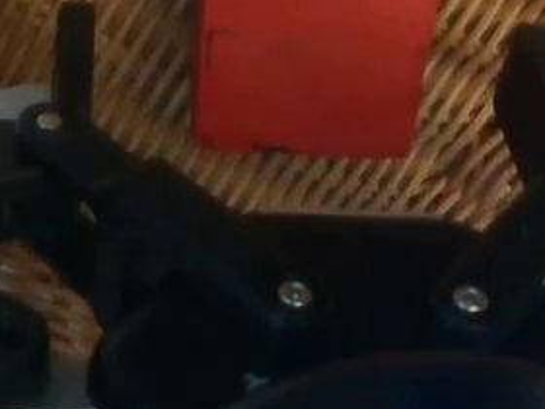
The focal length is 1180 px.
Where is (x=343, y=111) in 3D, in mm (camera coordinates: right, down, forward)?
(15, -20, 259)

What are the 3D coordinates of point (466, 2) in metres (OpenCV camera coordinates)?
(0.049, -0.051, 0.308)

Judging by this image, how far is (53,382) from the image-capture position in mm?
147

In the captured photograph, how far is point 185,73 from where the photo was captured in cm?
30.7

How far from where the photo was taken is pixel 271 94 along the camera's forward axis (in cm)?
25.6

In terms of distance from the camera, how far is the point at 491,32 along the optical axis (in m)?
0.313

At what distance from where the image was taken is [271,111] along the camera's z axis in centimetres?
25.8

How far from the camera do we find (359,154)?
26.5 centimetres

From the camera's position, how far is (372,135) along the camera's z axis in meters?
0.263

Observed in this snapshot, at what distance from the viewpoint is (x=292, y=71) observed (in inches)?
9.97

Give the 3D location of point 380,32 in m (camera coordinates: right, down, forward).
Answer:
(0.022, -0.036, 0.250)

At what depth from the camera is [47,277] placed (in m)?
0.343

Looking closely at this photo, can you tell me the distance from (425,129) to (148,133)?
0.242 ft
